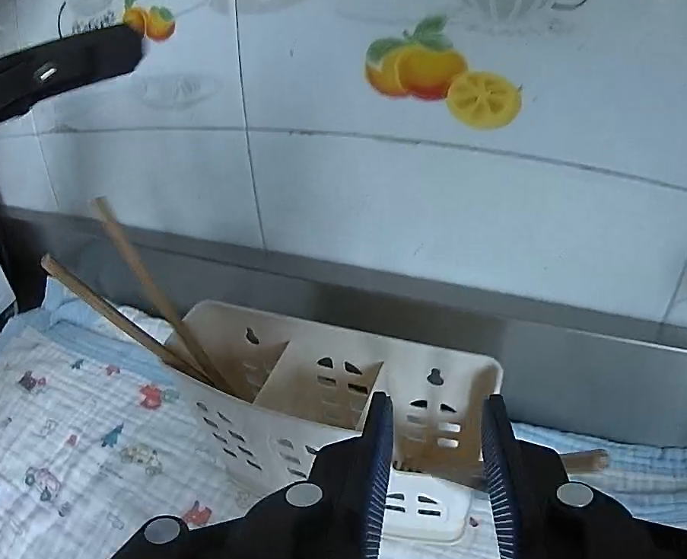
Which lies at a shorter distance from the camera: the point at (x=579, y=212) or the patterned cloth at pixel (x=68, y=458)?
The point at (x=579, y=212) is nearer the lens.

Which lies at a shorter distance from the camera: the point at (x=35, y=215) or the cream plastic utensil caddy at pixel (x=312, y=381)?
The cream plastic utensil caddy at pixel (x=312, y=381) is nearer the lens.

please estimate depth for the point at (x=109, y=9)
Its depth is about 32.7 cm.

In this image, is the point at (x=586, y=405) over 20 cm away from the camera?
Yes.

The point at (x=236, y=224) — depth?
Depth: 40.6 cm.

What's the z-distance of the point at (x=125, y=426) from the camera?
About 39.8 cm from the camera.

